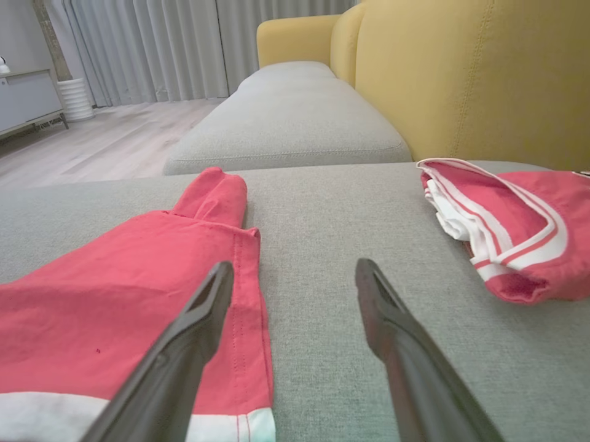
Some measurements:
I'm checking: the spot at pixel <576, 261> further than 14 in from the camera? nope
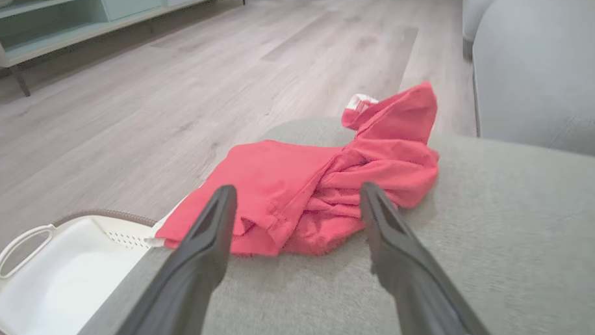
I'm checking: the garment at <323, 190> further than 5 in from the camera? yep
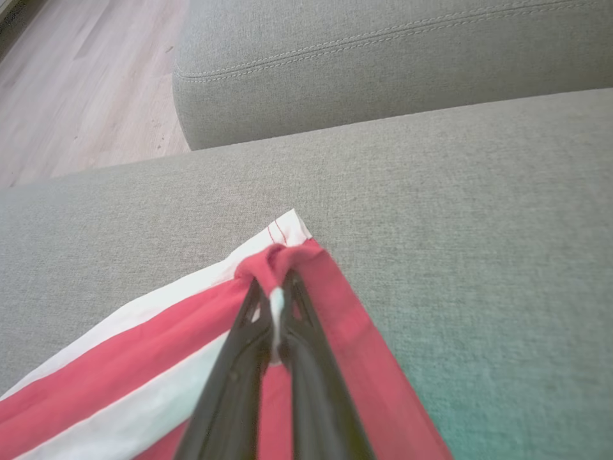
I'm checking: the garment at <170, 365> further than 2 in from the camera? yep
